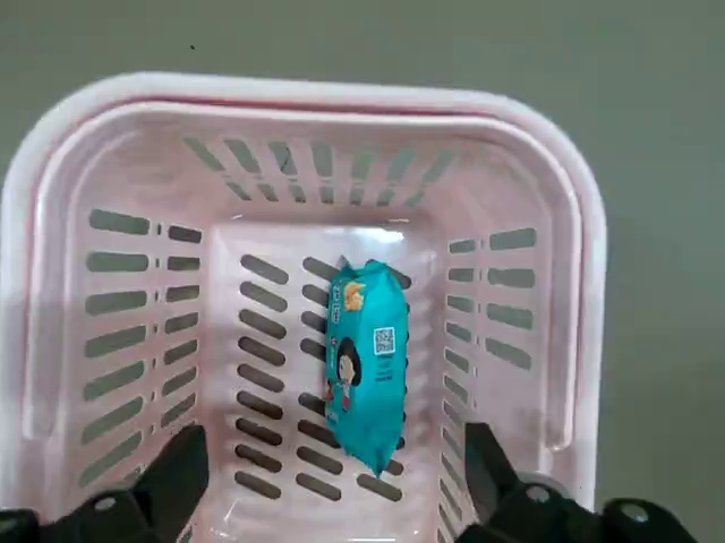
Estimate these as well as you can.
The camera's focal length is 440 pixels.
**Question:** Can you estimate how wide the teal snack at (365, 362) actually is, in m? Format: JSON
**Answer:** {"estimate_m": 0.05}

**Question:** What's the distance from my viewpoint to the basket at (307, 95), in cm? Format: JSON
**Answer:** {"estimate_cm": 14}

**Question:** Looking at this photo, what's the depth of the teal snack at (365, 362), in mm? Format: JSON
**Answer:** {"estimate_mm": 246}

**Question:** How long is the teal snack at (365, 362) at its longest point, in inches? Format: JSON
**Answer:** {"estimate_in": 4}

